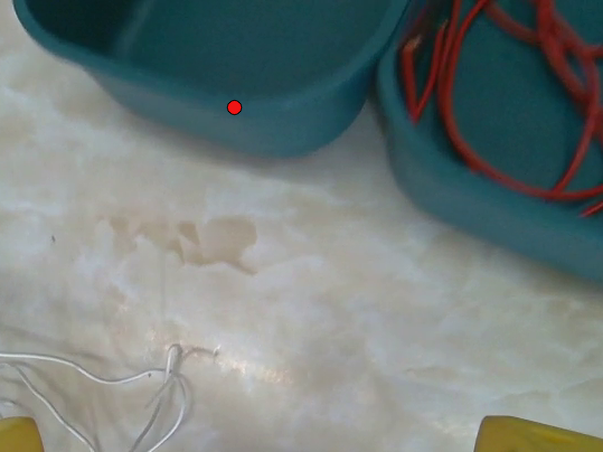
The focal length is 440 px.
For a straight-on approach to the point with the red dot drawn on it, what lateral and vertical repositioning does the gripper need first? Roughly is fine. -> You'd go 0.01 meters left and 0.06 meters up.
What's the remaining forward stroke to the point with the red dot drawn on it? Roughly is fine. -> 0.09 meters along the approach axis.
